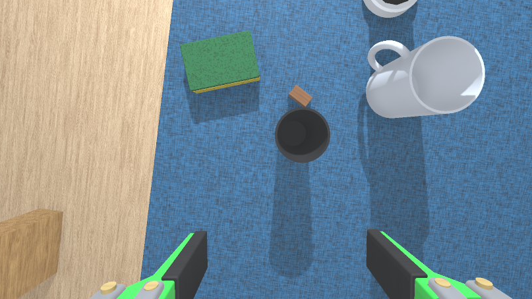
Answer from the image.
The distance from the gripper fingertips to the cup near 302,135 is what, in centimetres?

25.6 centimetres away.

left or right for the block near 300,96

Going by the photo, right.

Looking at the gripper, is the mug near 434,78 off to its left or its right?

Right, no doubt.

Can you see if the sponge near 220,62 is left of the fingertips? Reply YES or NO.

YES

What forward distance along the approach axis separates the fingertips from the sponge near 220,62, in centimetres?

About 21.9 centimetres.

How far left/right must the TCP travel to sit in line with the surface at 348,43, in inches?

Roughly 4.7 inches right.

